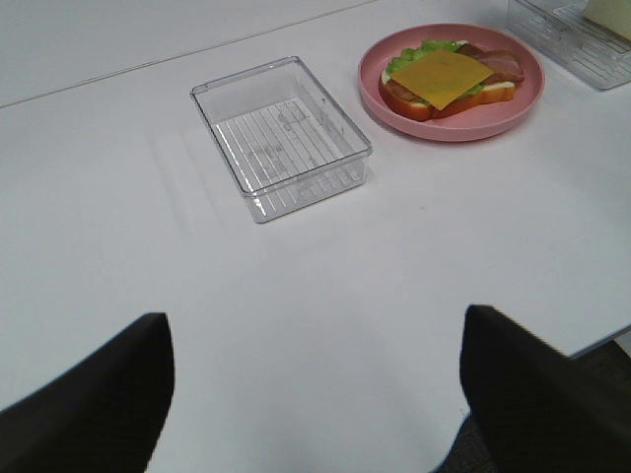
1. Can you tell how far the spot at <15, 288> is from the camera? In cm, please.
Roughly 44.4 cm from the viewpoint.
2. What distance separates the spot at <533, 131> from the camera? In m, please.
The depth is 0.535 m.
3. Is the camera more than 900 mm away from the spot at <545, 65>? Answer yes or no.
no
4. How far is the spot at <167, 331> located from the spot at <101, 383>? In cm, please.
It comes to 3.1 cm.
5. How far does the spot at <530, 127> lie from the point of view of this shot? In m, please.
Somewhere near 0.539 m.
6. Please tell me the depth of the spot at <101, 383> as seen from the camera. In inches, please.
I'd say 3.3 in.
